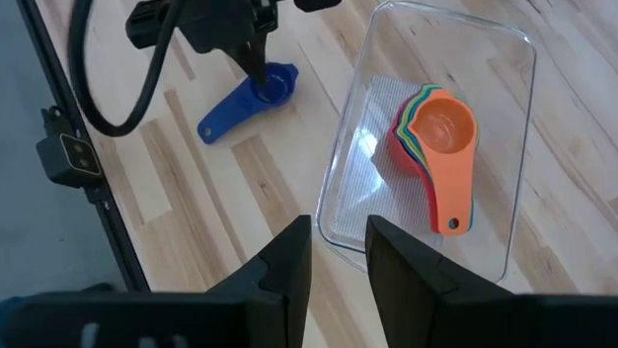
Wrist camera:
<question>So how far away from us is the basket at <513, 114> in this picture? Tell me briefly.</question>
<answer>That's 38.5 cm.</answer>
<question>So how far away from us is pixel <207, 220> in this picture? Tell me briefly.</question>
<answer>That's 35.6 cm.</answer>
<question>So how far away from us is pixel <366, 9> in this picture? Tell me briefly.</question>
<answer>That's 41.6 cm.</answer>
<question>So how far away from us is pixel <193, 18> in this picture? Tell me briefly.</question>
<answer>That's 22.2 cm.</answer>
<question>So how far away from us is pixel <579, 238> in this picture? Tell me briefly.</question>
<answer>That's 35.2 cm.</answer>
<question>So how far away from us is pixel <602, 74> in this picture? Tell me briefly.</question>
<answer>That's 39.6 cm.</answer>
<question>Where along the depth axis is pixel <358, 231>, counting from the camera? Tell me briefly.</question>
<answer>Pixel <358, 231> sits about 35.3 cm away.</answer>
